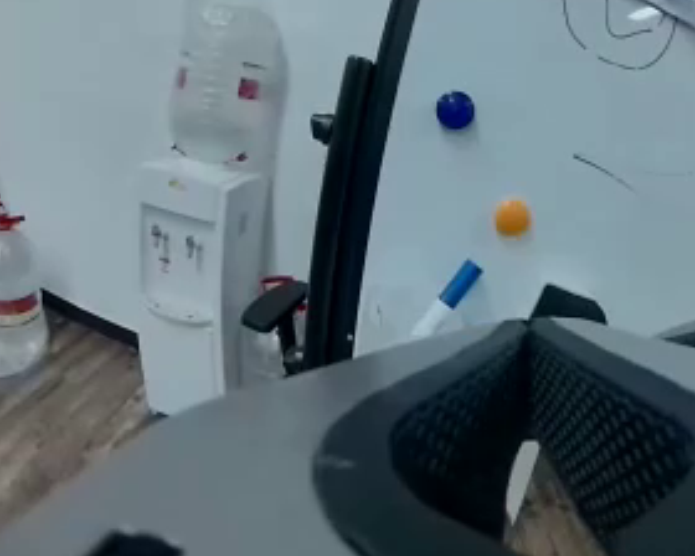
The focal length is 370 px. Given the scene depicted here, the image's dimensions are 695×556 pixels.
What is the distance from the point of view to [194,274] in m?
1.152

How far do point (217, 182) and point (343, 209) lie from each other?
0.849 metres

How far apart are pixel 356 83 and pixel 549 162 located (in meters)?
0.164

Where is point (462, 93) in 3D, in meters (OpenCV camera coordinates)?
(0.077, -0.132, 0.243)

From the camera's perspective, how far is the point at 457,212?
0.938ft

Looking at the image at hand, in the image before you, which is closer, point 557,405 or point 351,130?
point 557,405

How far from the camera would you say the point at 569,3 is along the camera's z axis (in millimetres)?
199

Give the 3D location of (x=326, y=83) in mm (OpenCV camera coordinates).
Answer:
(-101, -584, 1112)

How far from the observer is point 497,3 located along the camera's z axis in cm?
21.4

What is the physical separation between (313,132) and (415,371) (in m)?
0.236

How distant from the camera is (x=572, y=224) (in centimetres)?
27.2

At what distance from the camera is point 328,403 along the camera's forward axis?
0.275ft

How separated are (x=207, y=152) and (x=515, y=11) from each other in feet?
3.464

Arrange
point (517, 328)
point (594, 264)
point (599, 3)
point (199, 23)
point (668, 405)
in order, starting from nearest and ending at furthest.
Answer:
point (668, 405) → point (517, 328) → point (599, 3) → point (594, 264) → point (199, 23)

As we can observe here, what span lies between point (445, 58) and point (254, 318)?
0.764 m

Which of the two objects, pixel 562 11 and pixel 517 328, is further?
pixel 562 11

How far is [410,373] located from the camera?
9.0cm

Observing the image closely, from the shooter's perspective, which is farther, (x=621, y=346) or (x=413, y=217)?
(x=413, y=217)

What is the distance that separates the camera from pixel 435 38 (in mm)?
236

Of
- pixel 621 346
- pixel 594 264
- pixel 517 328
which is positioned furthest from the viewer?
pixel 594 264

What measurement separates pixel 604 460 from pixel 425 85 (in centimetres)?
25.8

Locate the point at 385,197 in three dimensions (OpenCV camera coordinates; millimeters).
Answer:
(27, -61, 293)

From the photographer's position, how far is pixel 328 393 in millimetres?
88
